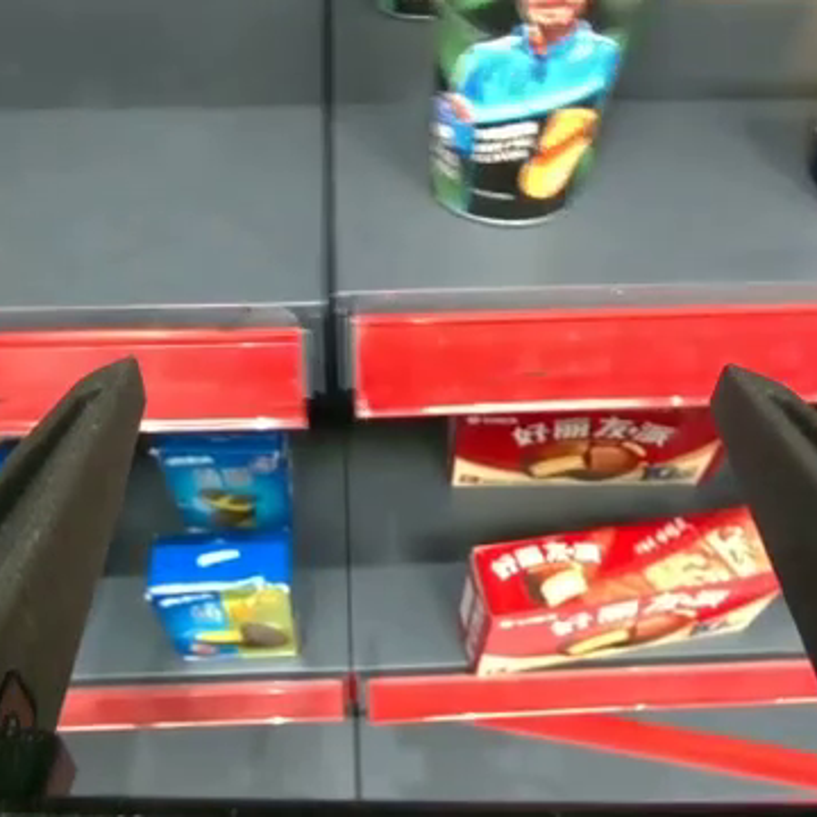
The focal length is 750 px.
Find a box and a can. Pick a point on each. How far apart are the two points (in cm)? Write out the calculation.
Box: at (602, 591), depth ≈ 52.6 cm
Can: at (527, 53), depth ≈ 27.5 cm
Offset in the image plane ≈ 28.1 cm
Depth offset = 52.6 - 27.5 = 25.1 cm
Straight-line distance = √(offset in the image plane² + depth offset²) = √(28.1² + 25.1²) = 37.7 cm
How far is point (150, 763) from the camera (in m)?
0.813
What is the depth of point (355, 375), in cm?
29.9
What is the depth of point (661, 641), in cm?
58.8
